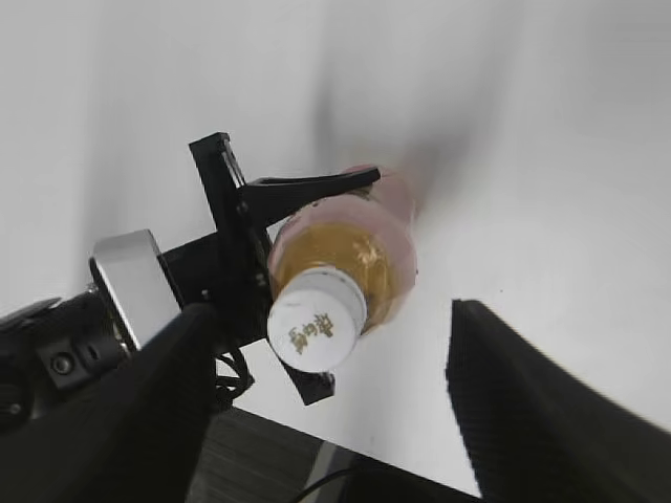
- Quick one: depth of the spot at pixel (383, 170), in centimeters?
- ~38.8 cm
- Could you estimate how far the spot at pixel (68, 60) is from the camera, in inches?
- ~19.9 in
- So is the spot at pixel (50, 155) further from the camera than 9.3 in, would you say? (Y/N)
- Y
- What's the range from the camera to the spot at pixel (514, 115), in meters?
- ~0.348 m
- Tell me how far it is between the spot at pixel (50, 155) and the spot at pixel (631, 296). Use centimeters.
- ~54.1 cm
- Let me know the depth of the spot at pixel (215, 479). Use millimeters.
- ~1461 mm
